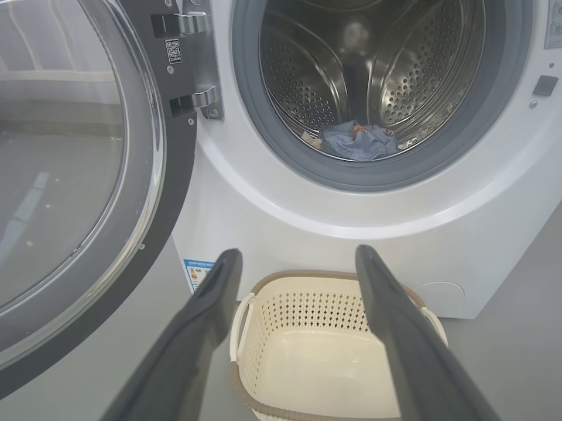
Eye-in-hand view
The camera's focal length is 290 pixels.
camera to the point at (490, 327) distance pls 52.0 cm.
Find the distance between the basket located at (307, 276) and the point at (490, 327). 38.1 cm.
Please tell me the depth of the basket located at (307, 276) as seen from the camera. 49.1 cm.
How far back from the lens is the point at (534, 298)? 56.5 cm.
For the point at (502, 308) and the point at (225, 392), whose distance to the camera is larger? The point at (502, 308).
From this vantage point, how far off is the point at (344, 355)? 51.8 cm.
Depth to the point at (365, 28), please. 55.9 cm.
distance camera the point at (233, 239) 47.3 cm.
